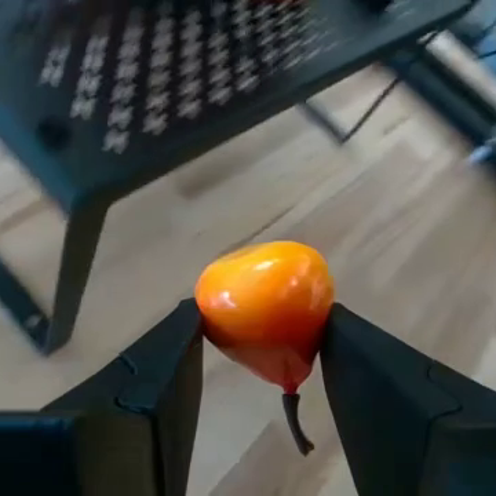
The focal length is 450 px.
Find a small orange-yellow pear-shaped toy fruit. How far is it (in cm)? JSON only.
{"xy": [265, 288], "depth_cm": 9.0}
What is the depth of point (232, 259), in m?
0.098
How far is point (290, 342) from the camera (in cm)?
9.3
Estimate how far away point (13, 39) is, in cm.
13.9
